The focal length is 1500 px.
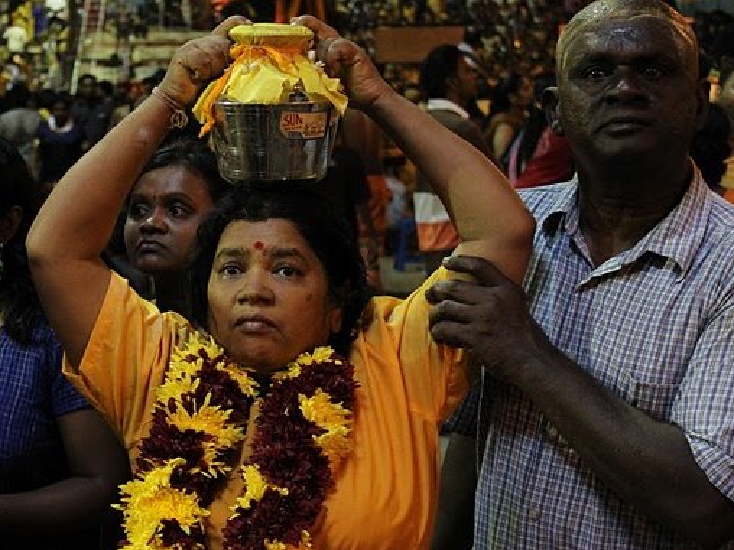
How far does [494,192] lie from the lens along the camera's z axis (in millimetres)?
2605

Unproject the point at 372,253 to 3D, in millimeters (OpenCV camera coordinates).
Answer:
(26, -112, 7730)

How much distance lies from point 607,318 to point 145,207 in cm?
145

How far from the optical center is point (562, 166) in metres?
6.31

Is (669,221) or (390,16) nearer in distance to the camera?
(669,221)

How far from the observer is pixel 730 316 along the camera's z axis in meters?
2.34

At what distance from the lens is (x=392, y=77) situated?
2244cm

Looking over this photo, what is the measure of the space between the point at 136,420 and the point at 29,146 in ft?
45.6

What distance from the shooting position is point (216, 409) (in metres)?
2.57

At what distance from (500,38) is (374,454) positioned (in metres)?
24.3

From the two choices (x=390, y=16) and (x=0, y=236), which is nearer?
(x=0, y=236)

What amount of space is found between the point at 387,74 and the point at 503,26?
4.96m

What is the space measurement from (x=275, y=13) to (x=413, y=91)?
310 cm

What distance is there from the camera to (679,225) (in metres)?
2.47

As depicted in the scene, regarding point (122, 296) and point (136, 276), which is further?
point (136, 276)

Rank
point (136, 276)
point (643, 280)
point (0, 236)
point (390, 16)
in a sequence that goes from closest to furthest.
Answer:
point (643, 280) → point (0, 236) → point (136, 276) → point (390, 16)

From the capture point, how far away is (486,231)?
2.58 m

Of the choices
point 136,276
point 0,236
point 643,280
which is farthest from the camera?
point 136,276

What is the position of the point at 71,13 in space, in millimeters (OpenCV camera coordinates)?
(-6191, -5480, 31147)

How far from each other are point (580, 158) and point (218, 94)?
626mm

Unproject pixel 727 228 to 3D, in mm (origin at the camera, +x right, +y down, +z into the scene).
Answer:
(585, -75, 2450)

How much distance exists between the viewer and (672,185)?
2.52m

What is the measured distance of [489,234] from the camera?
8.46ft
